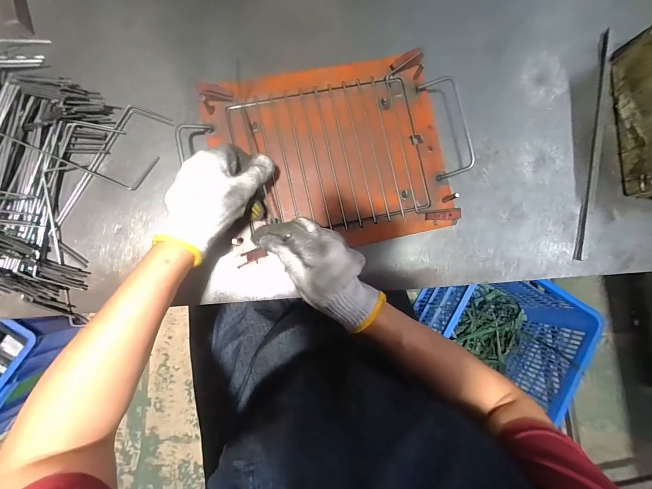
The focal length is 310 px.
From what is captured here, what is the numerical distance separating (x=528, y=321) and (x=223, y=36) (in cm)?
125.2

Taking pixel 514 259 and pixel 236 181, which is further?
pixel 514 259

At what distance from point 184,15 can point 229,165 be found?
0.26 m

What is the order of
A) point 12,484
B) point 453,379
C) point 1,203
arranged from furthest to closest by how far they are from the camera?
point 1,203 → point 453,379 → point 12,484

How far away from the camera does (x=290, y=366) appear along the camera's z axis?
1.397 feet

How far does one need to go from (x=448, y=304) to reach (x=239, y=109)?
81.4cm

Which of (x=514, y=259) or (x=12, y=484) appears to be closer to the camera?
(x=12, y=484)

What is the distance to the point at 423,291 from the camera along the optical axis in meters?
1.11

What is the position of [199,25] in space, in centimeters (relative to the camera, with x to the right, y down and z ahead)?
(-17.1, -29.6, 41.6)

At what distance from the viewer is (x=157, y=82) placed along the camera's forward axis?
0.41 metres

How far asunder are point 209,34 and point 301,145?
19.5cm

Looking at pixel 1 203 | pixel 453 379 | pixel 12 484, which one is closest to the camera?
pixel 12 484

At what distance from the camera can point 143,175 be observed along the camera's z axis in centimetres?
40.1

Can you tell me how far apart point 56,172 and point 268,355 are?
363 mm

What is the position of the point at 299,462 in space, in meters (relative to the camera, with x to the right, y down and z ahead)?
(-0.021, 0.172, 0.242)

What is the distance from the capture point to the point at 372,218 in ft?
1.36

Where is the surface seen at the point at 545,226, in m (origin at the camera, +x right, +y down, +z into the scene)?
(0.316, -0.027, 0.444)

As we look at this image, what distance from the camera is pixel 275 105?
40.8 cm

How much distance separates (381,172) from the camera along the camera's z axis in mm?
419

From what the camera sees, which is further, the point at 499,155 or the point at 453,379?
the point at 499,155

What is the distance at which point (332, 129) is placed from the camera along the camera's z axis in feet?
1.36

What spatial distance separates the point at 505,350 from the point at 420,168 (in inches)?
37.64

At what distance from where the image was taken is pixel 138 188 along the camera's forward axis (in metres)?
0.40
